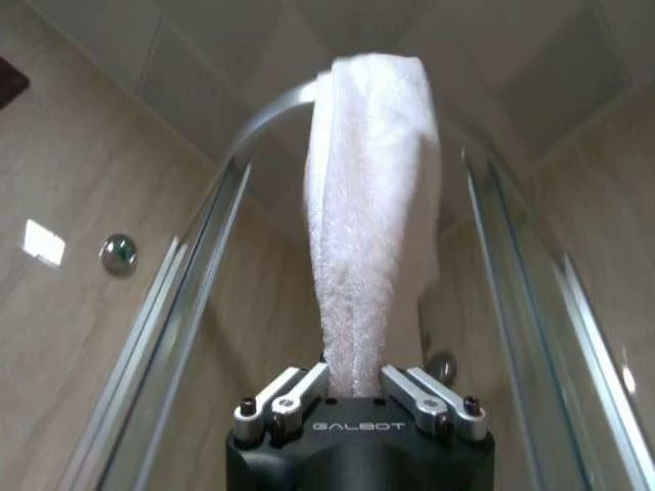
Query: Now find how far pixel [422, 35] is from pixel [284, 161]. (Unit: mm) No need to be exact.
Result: 566 mm
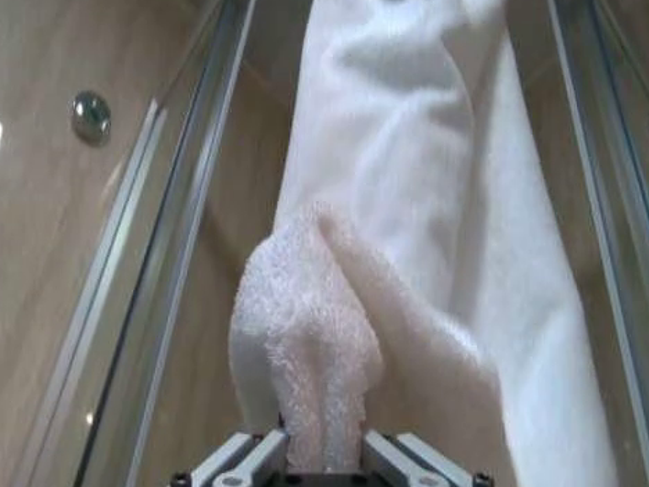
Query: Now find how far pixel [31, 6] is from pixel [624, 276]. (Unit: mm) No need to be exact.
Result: 1209 mm
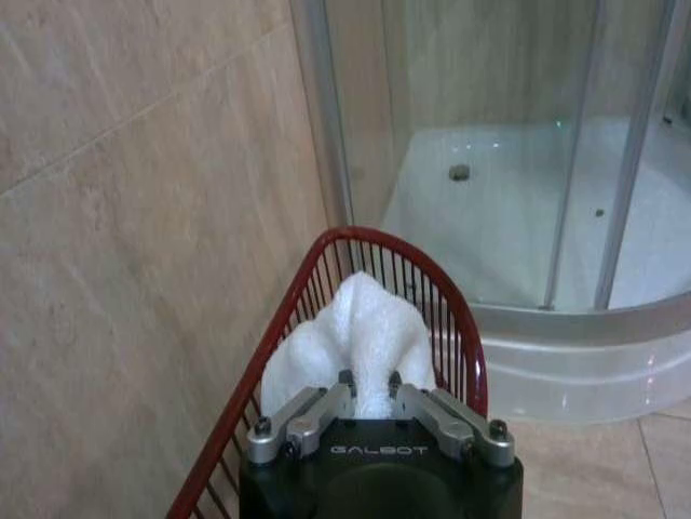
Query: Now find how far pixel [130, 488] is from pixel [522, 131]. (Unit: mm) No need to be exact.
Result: 493 mm
